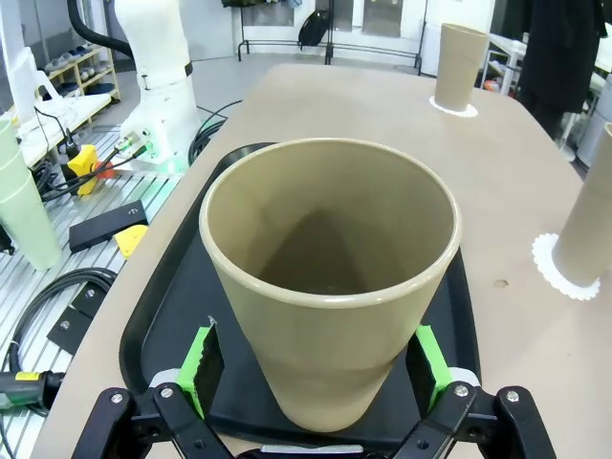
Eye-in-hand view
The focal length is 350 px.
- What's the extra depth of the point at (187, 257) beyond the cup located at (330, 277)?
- 13.4 centimeters
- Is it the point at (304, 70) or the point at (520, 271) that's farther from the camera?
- the point at (304, 70)
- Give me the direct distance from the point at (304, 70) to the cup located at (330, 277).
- 66.0 centimeters
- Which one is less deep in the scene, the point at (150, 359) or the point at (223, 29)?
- the point at (150, 359)
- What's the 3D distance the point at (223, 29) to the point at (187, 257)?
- 399.9 centimeters
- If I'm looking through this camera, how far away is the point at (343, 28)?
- 335.5 centimeters
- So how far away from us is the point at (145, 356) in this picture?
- 23.1 centimeters
